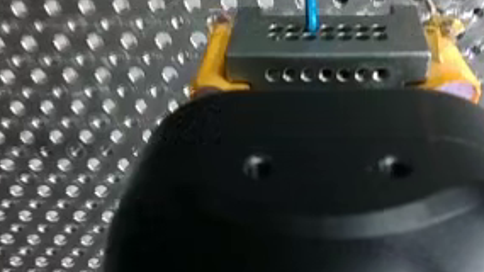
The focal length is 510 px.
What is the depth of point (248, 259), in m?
0.068
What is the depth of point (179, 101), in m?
0.305
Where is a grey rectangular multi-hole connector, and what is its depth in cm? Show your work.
Pixel: (365, 51)
Endpoints: (228, 48), (426, 46)
Apparent size = √((426 − 228)² + (48 − 46)²) = 198 px
Physical size ≈ 4.7 cm
Depth = focal length × physical size ÷ apparent size = 510 × 4.7 ÷ 198 = 12.1 cm
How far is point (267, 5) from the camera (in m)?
0.274
